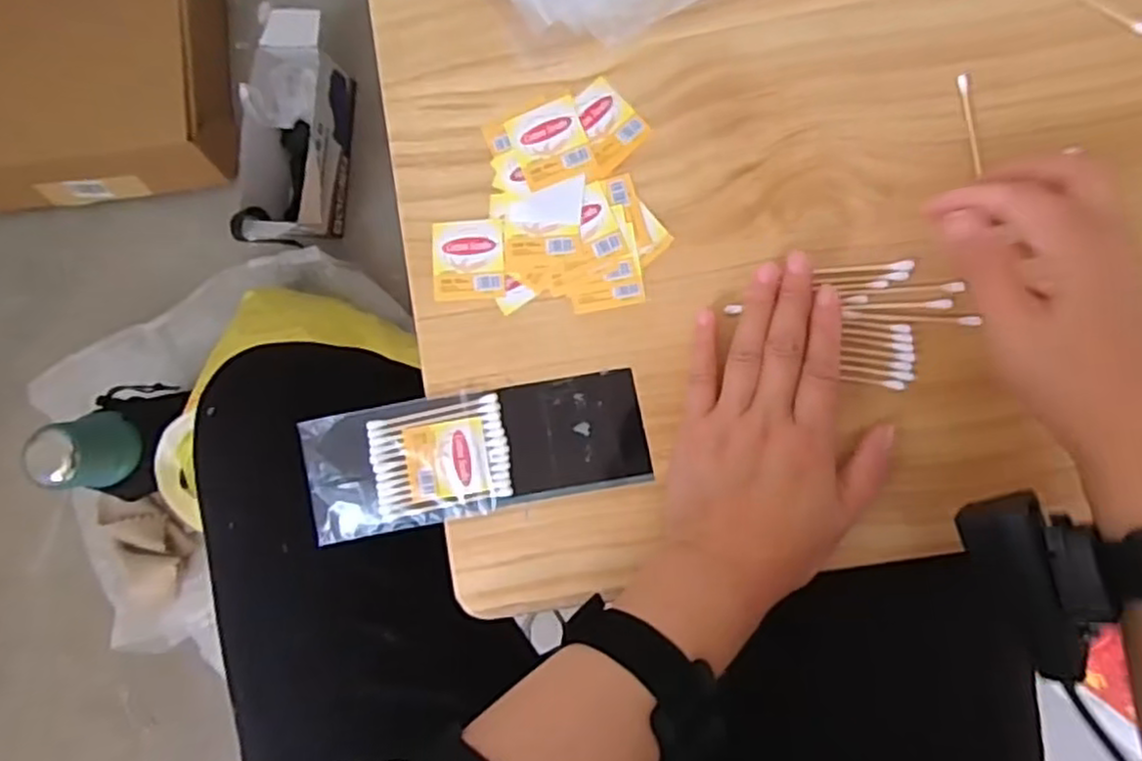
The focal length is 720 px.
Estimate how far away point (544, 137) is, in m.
0.388
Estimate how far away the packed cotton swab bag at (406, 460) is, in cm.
38.7
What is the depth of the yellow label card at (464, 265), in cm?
39.3
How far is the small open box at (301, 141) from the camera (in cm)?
91.0
